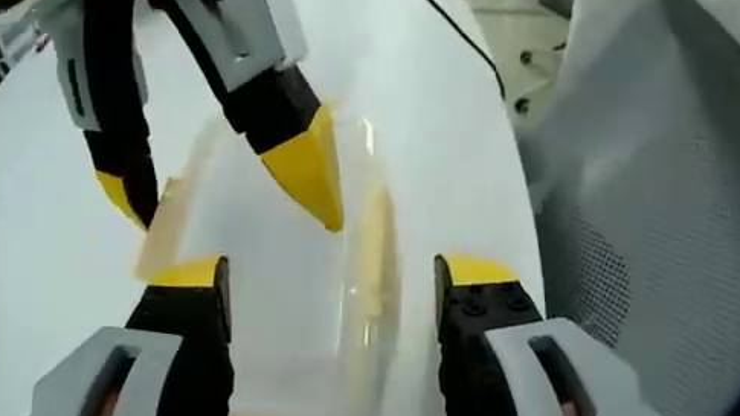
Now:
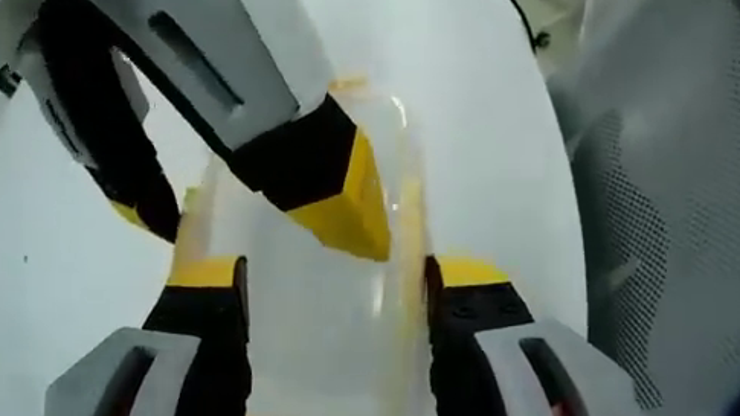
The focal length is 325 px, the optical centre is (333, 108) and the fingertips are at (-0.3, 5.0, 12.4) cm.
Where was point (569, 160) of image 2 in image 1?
[532, 201]
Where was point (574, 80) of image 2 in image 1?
[539, 126]
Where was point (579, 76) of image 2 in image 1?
[544, 123]
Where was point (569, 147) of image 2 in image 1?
[533, 190]
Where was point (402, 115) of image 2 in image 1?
[368, 133]
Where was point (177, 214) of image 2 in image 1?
[156, 200]
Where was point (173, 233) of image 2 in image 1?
[148, 219]
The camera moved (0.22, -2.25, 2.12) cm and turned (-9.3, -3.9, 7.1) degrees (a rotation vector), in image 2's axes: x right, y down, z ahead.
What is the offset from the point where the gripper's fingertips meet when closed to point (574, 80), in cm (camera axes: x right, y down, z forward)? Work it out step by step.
Same point in image 1: (539, 126)
Lens distortion: too large to triangulate
Depth by eye ≈ 18.4 cm
Right of the camera ≈ 17.2 cm
Down from the camera ≈ -2.0 cm
From the fingertips = (right, down, depth) - fingertips = (17.2, -2.0, 18.4) - (-0.3, 5.0, 12.4) = (17.5, -7.0, 6.0) cm
Between the fingers? no
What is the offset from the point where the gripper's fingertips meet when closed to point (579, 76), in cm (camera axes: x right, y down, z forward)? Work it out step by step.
Same point in image 1: (544, 123)
Lens distortion: too large to triangulate
Depth by eye ≈ 17.9 cm
Right of the camera ≈ 17.2 cm
Down from the camera ≈ -2.2 cm
From the fingertips = (right, down, depth) - fingertips = (17.2, -2.2, 17.9) - (-0.3, 5.0, 12.4) = (17.5, -7.2, 5.5) cm
Between the fingers? no
